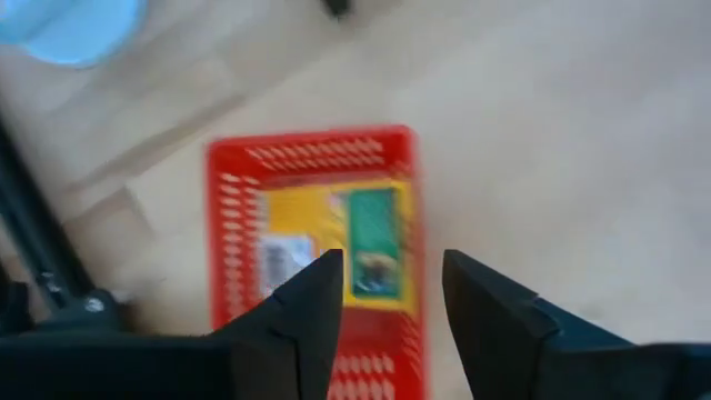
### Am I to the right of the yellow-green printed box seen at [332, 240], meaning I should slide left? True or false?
True.

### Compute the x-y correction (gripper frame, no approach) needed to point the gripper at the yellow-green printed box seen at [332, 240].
2.6 centimeters left / 3.7 centimeters down.

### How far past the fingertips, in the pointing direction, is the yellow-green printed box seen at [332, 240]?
9.5 centimeters.

